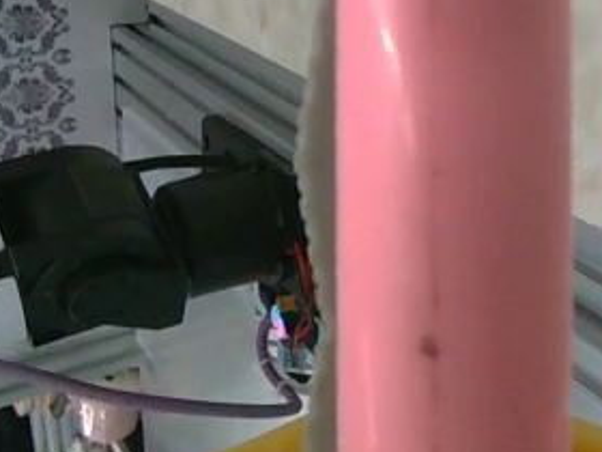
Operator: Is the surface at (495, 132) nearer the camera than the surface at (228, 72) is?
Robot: yes
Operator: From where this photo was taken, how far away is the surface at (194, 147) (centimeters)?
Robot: 60.9 centimeters
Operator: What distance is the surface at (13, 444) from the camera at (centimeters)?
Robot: 136.7 centimeters
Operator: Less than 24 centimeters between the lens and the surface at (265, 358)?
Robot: no
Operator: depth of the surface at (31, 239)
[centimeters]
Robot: 39.4 centimeters
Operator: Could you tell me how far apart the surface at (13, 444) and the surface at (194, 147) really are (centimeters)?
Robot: 91.1 centimeters
